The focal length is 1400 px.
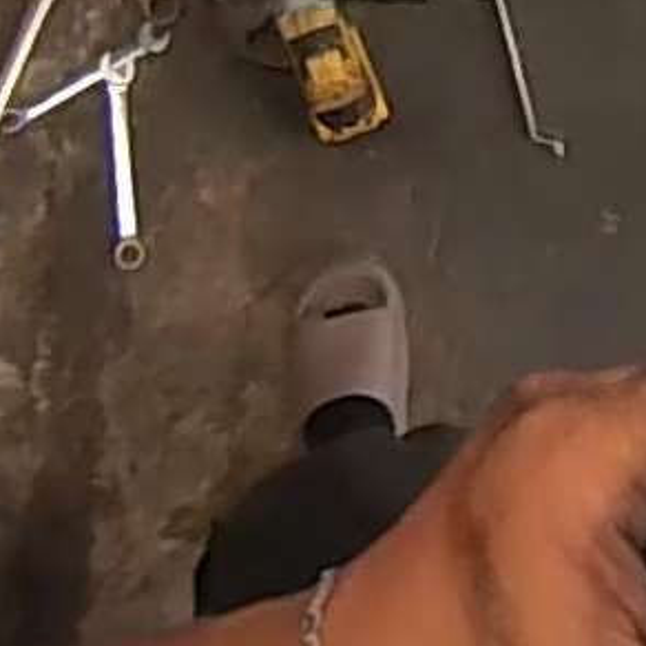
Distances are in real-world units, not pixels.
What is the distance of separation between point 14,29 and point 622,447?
1.367 metres

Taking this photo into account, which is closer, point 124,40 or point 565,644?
point 565,644

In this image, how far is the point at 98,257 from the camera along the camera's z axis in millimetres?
1489

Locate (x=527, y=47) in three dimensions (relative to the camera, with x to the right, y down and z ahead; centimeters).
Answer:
(21.1, -28.5, 142.8)

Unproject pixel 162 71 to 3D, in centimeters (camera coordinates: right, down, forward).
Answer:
(-17.1, -26.7, 149.0)

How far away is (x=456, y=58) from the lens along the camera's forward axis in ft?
4.711

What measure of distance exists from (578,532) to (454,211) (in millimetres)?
1211

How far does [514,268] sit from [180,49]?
1.393 feet

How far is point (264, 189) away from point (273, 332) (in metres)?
0.153

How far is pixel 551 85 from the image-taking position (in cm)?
142.7

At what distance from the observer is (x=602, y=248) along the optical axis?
141.5 centimetres

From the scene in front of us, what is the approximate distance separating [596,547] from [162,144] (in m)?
1.283

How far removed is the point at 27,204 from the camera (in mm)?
1499

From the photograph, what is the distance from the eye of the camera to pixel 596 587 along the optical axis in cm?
24.9

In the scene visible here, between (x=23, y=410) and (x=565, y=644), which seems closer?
(x=565, y=644)

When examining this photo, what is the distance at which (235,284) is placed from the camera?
4.806 feet

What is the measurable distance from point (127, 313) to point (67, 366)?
0.277ft

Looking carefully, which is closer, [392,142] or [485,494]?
[485,494]

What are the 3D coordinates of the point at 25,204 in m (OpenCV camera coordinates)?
(-0.315, -0.126, 1.502)

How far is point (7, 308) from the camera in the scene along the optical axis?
1503mm

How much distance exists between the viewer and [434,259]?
4.747ft
